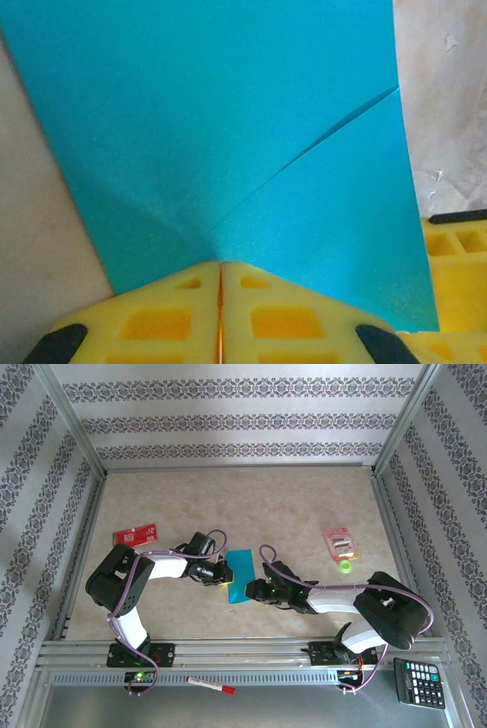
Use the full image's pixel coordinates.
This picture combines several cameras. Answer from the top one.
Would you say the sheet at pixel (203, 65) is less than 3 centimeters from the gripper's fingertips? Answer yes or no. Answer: no
